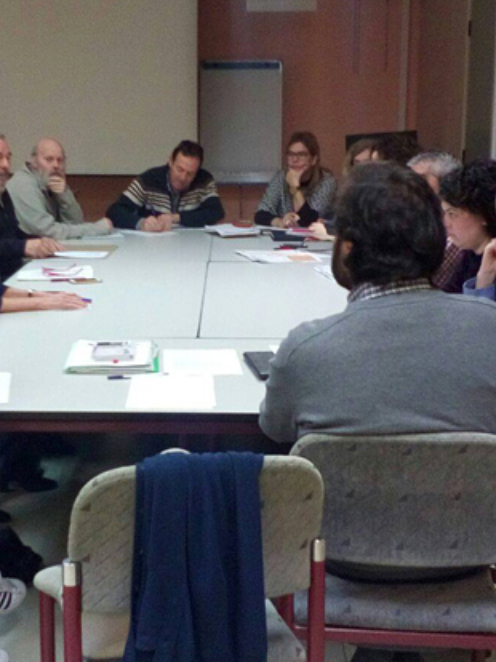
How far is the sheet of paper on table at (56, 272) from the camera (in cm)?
426.4
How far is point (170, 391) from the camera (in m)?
2.482
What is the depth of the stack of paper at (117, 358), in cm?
271.5
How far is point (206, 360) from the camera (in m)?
2.758
